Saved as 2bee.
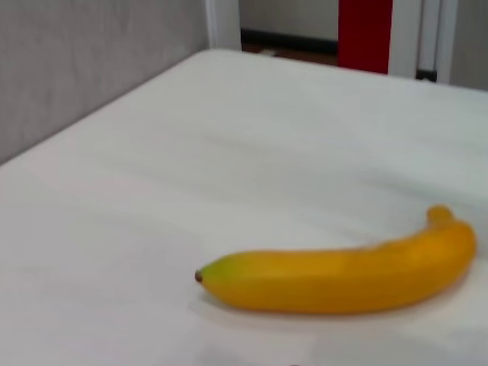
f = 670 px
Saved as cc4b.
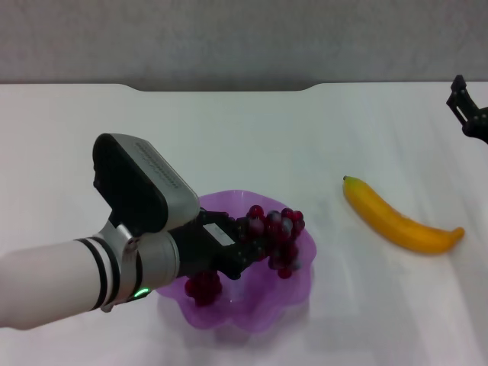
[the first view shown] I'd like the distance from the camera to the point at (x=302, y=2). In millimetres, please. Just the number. 2494
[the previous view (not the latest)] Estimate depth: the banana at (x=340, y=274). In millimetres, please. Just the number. 415
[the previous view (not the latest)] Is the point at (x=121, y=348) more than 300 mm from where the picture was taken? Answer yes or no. Yes.
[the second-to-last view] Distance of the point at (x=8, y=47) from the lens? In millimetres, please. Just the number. 603
